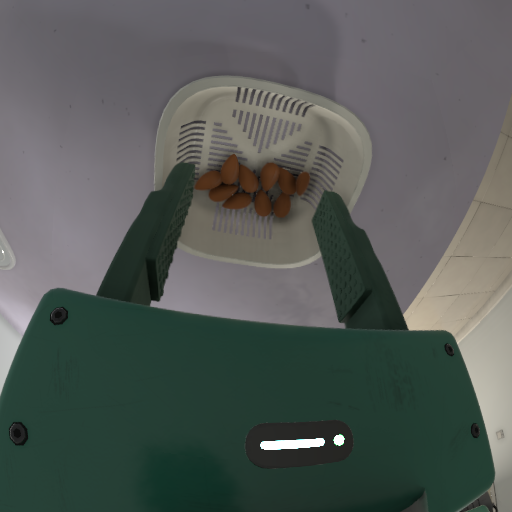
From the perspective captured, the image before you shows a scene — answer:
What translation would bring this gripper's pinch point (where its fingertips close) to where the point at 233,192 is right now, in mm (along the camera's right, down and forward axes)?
(-17, -7, 40)

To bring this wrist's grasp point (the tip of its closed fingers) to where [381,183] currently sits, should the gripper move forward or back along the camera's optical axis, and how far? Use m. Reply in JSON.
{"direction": "forward", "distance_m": 0.041}

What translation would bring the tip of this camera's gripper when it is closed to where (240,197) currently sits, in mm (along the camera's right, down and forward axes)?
(-12, -4, 41)

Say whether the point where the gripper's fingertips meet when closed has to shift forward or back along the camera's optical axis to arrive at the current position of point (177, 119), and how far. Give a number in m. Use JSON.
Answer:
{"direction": "back", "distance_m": 0.021}

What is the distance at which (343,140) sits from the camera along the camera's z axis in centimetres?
14.3

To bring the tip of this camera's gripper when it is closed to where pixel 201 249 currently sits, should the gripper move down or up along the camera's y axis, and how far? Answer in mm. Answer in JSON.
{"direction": "down", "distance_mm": 34}

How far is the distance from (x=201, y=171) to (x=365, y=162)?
0.110 m

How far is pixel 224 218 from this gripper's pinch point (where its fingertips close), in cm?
6.0

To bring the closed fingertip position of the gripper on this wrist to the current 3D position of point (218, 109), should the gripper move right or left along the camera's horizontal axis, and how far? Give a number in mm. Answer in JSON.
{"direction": "left", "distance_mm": 24}

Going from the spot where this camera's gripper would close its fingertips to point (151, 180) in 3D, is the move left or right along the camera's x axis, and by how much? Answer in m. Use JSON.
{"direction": "left", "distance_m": 0.079}

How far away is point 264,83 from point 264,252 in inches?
4.47

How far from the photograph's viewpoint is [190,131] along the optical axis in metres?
0.150

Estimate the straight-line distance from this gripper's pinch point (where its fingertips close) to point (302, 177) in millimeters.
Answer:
43

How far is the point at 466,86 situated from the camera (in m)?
0.118

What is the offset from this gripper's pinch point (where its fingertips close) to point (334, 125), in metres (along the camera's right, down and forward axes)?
(0.048, -0.043, 0.000)

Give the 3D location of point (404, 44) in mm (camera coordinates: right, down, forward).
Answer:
(95, -136, 108)

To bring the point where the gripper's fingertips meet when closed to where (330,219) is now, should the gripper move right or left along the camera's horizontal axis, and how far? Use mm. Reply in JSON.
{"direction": "right", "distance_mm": 35}

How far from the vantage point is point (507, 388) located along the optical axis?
1245 mm

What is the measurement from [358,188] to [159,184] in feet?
0.371

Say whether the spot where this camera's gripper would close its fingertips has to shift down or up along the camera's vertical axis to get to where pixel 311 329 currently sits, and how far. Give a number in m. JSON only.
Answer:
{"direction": "down", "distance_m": 0.054}
